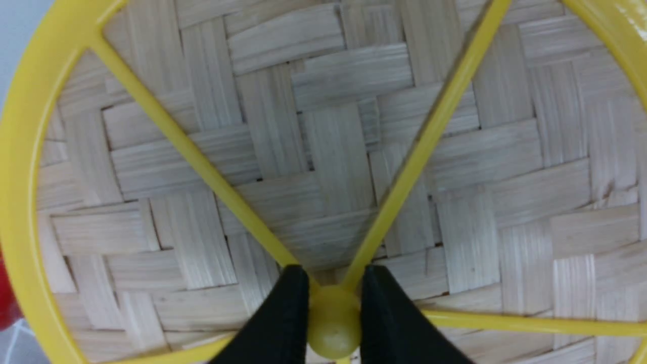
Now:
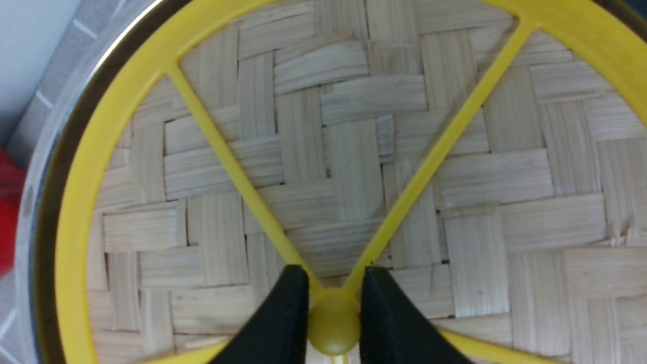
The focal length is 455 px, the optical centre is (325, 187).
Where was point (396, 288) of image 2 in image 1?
on the gripper
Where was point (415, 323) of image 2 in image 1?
on the gripper
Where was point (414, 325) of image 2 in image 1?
on the gripper
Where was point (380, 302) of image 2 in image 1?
on the gripper
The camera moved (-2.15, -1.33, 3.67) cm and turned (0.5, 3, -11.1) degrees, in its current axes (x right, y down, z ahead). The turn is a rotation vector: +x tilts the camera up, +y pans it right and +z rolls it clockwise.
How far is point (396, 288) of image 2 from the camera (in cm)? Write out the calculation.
Same point in image 1: it moves with the camera, so can't triangulate
Estimated depth ≈ 10.2 cm
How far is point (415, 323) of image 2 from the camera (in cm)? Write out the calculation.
Same point in image 1: it moves with the camera, so can't triangulate
Estimated depth ≈ 8.7 cm
